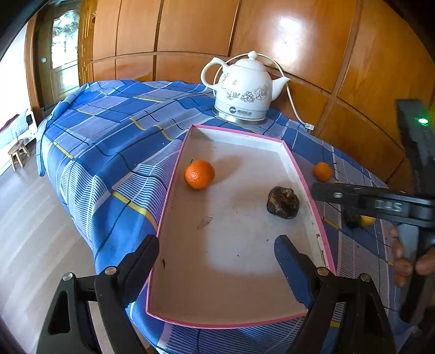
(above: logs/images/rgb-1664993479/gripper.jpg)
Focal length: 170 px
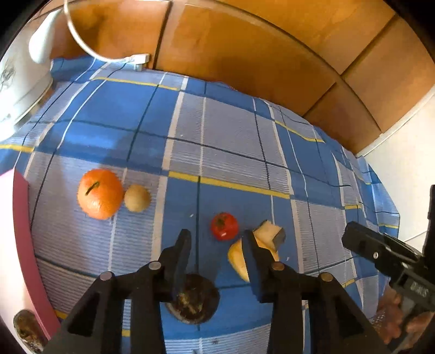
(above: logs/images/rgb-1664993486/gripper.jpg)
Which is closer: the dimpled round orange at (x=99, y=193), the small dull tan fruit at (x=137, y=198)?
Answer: dimpled round orange
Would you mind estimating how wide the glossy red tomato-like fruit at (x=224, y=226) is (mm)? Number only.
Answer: 26
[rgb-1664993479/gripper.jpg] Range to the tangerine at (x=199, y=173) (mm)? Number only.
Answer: 201
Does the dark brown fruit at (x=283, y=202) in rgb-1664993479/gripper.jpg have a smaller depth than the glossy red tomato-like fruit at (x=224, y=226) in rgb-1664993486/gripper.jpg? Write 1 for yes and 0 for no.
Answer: 0
